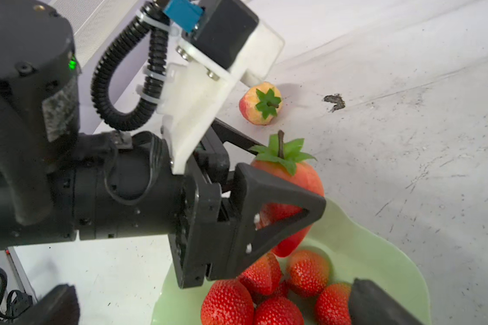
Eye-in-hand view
<question>Should the hand be moved left or right to match up with the fruit bowl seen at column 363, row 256? Tell me briefly.</question>
<answer>Confirmed: right.</answer>
<question>Along the direction of approach, how far does the fruit bowl lie ahead of the tips in metres? Tell me briefly.</question>
<answer>About 0.094 metres.</answer>
